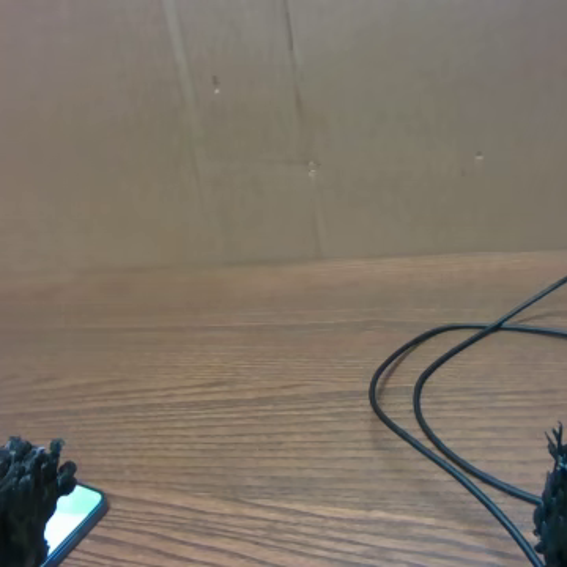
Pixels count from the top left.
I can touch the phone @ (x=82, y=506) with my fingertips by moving 14.6 cm to the left, 20.1 cm down and 16.9 cm forward.
